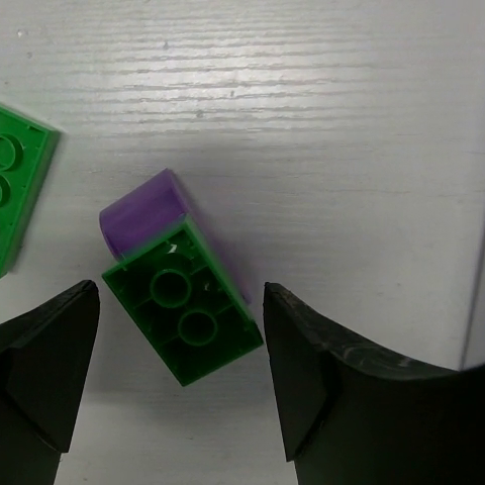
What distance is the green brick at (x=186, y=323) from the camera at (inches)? Looks like 5.1 in.
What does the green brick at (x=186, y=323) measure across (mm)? 33 mm wide.
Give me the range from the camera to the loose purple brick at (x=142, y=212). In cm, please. 14.0 cm, roughly.
